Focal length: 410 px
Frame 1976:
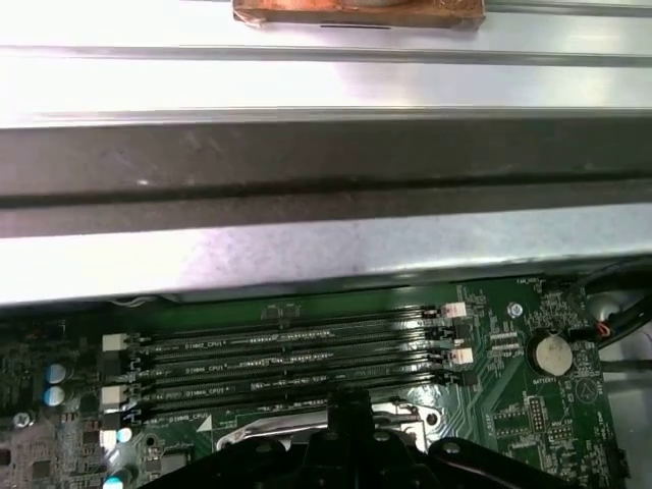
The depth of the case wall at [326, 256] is 5 centimetres.
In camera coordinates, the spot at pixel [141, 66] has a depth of 22 centimetres.
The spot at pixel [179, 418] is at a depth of 17 centimetres.
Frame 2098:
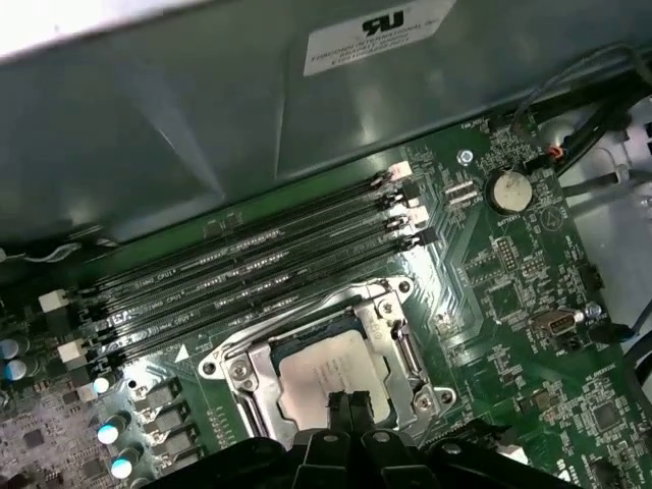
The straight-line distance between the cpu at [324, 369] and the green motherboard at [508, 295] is 10 centimetres.
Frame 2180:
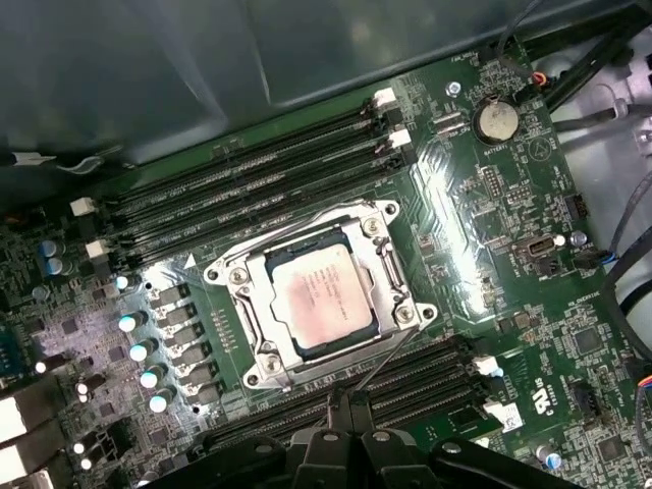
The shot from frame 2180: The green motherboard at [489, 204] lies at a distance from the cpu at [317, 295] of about 10 centimetres.
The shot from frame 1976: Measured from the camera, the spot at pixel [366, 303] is 19 centimetres away.
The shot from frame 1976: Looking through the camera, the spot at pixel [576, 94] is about 26 centimetres away.
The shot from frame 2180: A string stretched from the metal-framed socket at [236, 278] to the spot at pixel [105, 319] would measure 7 centimetres.
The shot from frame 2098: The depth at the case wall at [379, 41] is 8 centimetres.
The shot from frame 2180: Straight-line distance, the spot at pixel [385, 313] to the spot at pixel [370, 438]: 9 centimetres.
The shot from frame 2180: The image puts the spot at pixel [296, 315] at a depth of 20 centimetres.
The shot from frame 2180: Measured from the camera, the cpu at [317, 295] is 20 centimetres away.
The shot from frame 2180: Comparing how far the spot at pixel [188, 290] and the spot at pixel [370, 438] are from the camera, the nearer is the spot at pixel [370, 438].
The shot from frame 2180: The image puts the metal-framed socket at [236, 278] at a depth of 20 centimetres.
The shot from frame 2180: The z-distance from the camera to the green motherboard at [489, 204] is 21 centimetres.
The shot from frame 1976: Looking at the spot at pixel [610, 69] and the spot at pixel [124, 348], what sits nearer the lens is the spot at pixel [124, 348].
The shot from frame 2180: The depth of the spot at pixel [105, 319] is 20 centimetres.
